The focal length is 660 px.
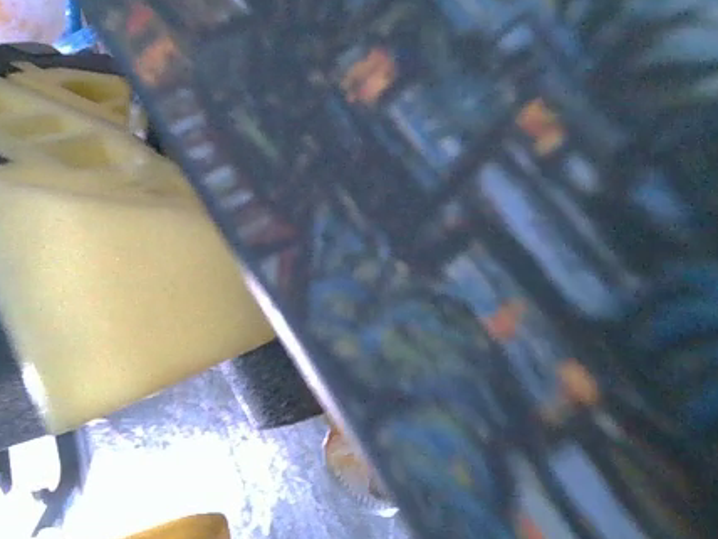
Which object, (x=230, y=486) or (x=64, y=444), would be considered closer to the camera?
(x=230, y=486)

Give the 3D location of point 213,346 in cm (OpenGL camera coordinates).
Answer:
(-1.8, -1.0, -8.1)

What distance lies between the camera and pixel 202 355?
0.08m

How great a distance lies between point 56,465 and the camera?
366 mm

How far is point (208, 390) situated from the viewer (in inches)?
9.86

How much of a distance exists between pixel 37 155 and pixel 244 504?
0.17m

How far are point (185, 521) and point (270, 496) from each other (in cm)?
13.2

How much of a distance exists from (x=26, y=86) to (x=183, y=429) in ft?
0.60

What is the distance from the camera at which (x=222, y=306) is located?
0.08 m

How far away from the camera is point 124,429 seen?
30.4 centimetres

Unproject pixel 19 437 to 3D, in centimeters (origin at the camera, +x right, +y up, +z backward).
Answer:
(-4.7, -2.3, -9.0)

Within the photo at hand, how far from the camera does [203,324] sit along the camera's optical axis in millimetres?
80

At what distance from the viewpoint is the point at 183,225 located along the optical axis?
0.248 feet

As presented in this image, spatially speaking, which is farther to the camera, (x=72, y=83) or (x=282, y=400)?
(x=72, y=83)

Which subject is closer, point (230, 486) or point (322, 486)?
point (322, 486)

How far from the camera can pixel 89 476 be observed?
1.086 feet
